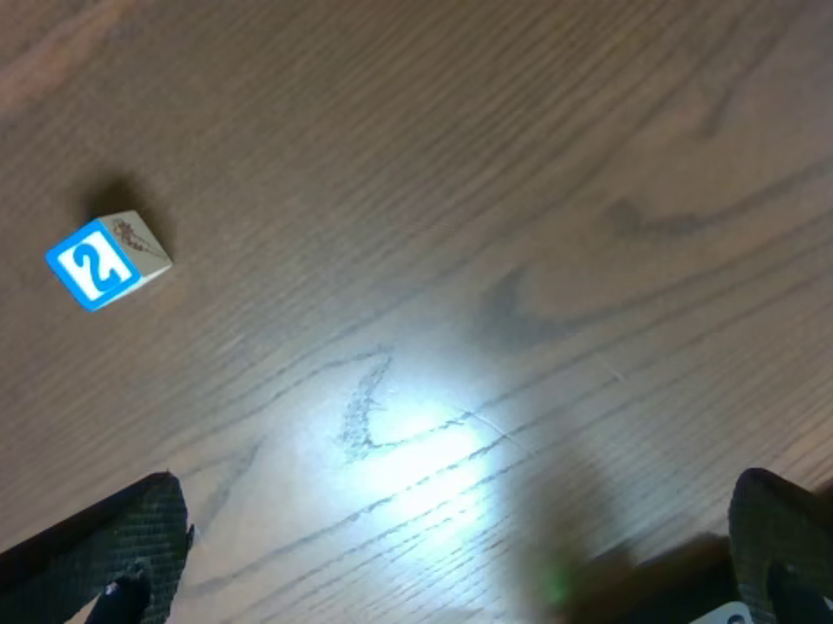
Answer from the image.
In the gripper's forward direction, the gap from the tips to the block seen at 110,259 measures 14 centimetres.
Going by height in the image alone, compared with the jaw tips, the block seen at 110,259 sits higher.
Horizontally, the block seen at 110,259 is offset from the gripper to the left.
